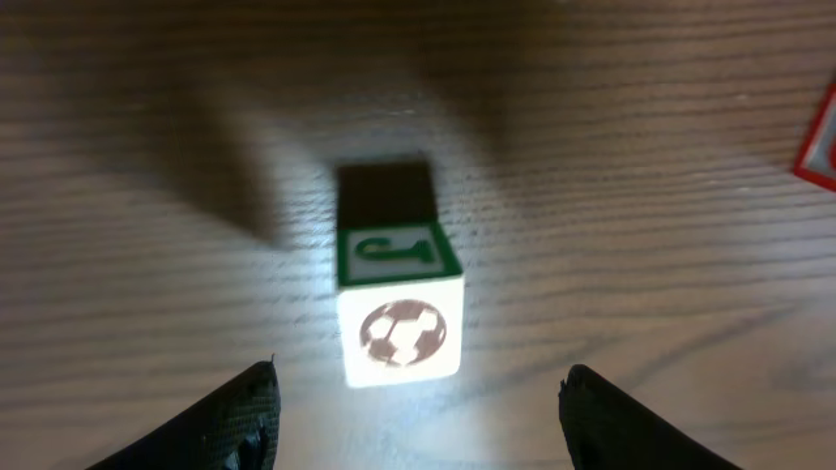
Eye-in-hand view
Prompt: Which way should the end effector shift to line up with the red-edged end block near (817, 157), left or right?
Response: My answer: right.

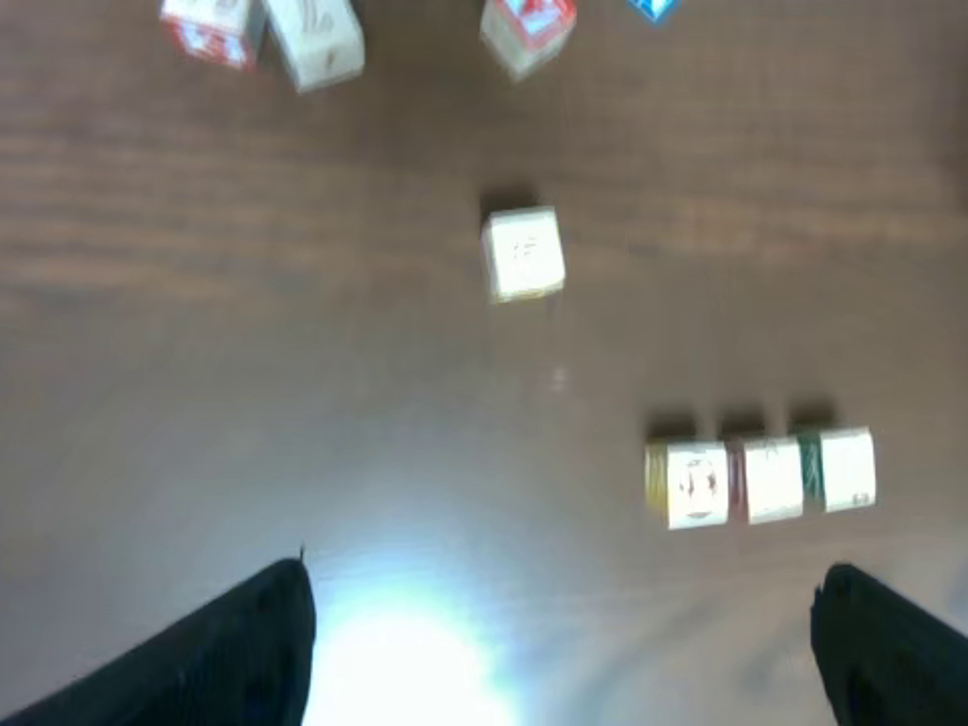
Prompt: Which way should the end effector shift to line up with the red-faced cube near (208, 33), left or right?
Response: My answer: left.

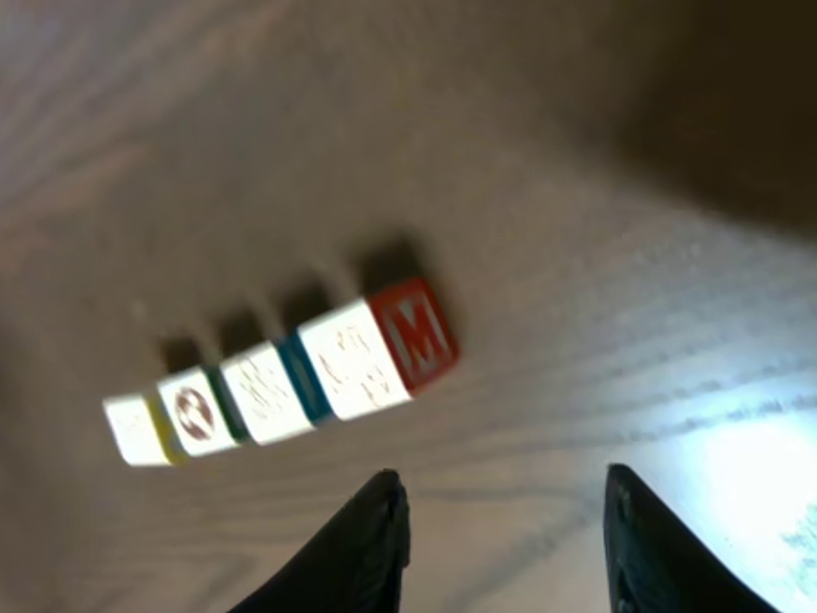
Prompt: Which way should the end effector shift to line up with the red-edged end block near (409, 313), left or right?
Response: My answer: left.

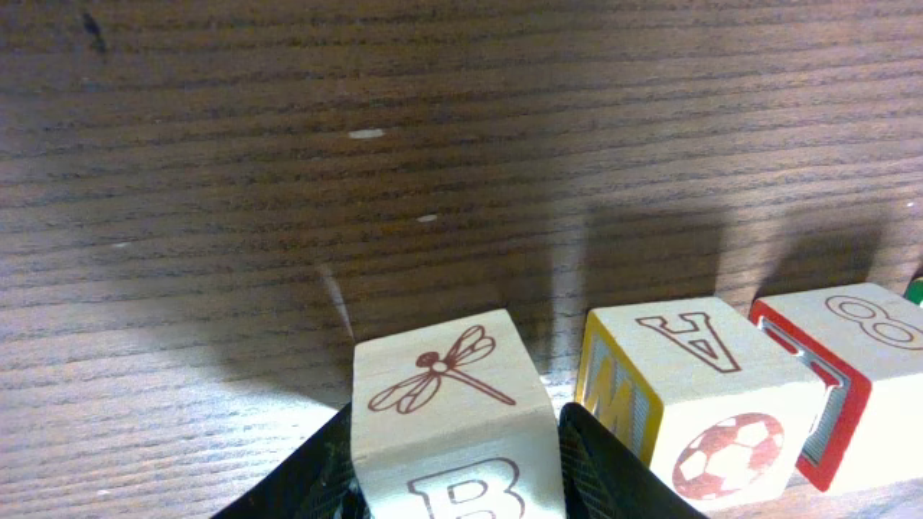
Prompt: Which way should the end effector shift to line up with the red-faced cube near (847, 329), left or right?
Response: My answer: right.

